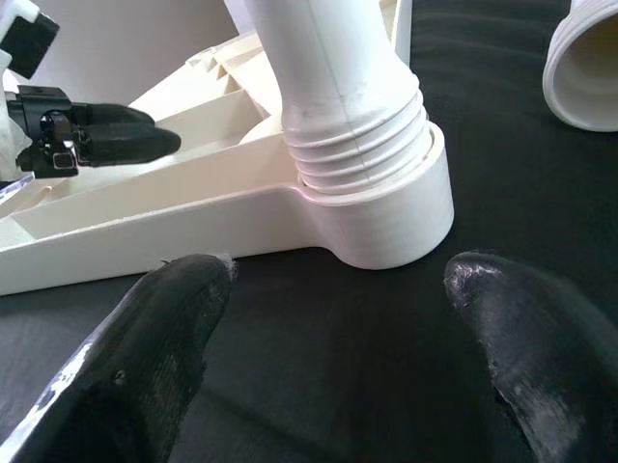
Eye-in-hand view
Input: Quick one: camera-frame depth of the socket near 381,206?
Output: 12.7 cm.
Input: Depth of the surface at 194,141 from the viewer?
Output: 32.8 cm.
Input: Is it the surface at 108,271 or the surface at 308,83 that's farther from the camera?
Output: The surface at 108,271.
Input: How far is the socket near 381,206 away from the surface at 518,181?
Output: 7.2 cm.
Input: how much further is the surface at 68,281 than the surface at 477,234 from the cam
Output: 9.5 cm.
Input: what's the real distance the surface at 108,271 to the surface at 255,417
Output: 14.0 cm.
